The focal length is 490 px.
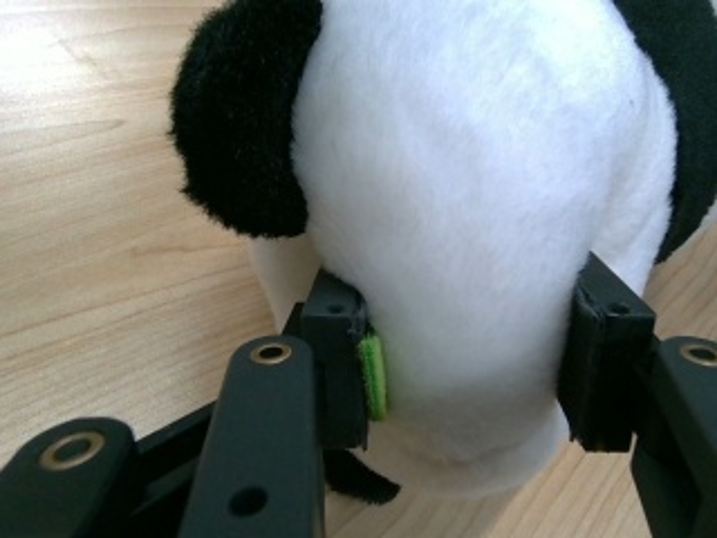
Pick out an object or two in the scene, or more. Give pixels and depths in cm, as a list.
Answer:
- panda (469,225): 7.8 cm

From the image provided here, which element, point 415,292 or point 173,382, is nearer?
point 415,292

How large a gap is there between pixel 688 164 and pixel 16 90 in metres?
0.223

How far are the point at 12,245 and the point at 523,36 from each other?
0.515ft

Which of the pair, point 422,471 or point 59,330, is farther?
point 59,330

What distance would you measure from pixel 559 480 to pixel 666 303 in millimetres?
137

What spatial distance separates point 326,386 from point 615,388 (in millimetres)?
47

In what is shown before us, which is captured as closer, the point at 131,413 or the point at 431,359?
the point at 431,359

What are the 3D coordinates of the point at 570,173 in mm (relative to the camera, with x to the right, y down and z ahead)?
(39, -17, 85)

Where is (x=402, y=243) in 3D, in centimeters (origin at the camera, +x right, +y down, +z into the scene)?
(0.7, -0.4, 7.9)

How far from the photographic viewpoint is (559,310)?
3.23 inches

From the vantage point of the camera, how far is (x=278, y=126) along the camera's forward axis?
0.308 feet

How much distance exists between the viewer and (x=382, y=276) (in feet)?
0.271

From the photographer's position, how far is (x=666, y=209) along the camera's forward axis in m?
0.105

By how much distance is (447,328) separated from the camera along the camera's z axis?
8.2 centimetres

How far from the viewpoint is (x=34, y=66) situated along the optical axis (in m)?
0.200

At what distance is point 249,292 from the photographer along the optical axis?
174 millimetres

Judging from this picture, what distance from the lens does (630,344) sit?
0.071 m
